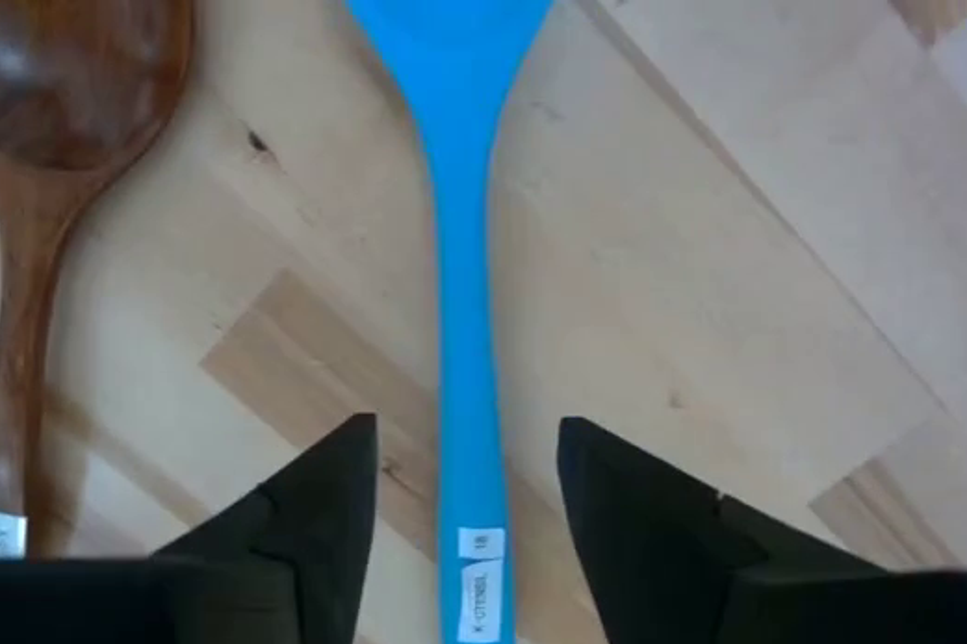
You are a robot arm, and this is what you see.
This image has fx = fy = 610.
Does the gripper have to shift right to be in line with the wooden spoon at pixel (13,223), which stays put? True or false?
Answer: false
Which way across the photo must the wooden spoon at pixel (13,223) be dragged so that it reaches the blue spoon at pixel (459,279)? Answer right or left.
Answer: right
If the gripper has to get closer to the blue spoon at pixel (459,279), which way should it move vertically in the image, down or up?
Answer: up
